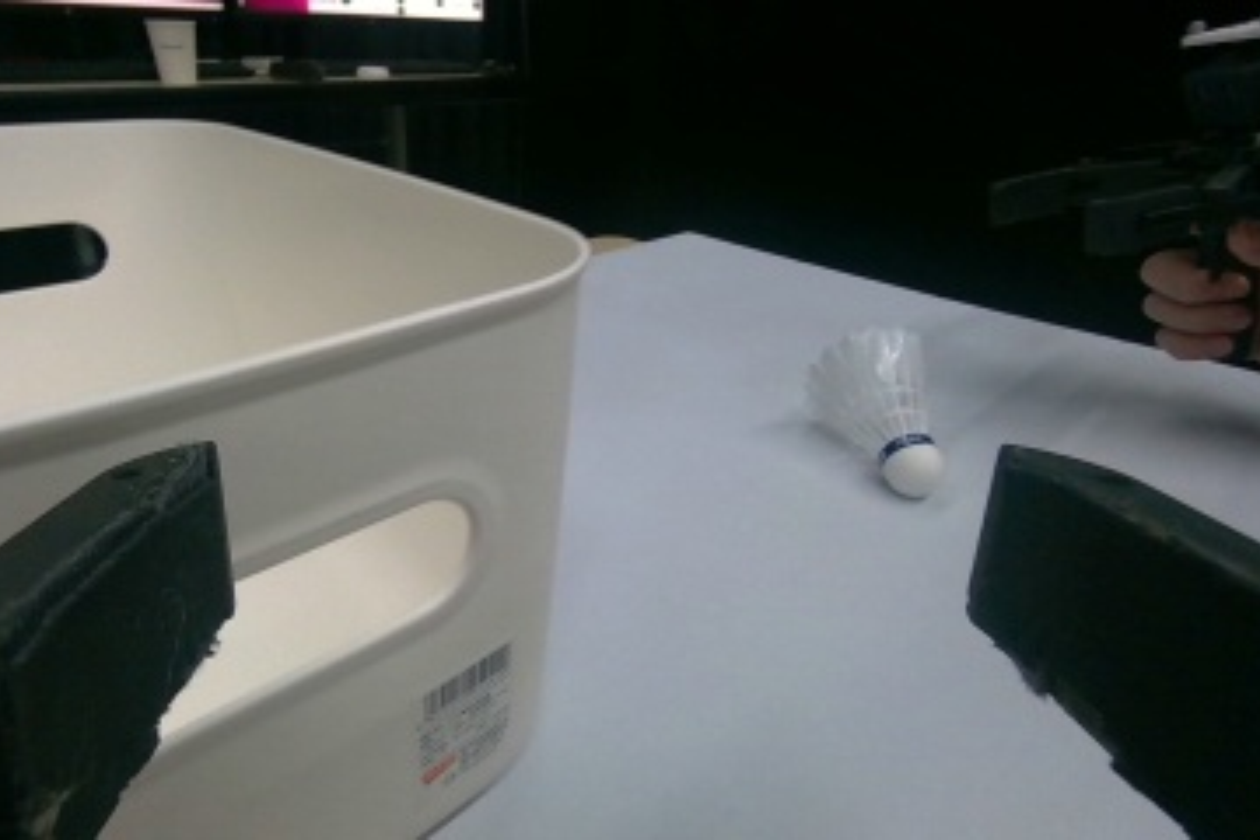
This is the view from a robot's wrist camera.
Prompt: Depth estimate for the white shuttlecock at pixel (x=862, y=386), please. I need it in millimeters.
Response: It's roughly 368mm from the lens.

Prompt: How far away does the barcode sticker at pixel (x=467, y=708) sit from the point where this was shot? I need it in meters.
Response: The depth is 0.177m.

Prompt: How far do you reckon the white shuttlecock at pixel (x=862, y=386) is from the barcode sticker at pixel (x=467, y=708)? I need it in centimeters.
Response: Approximately 27.2cm.

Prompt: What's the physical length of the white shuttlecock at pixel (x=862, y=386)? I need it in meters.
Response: close to 0.075m

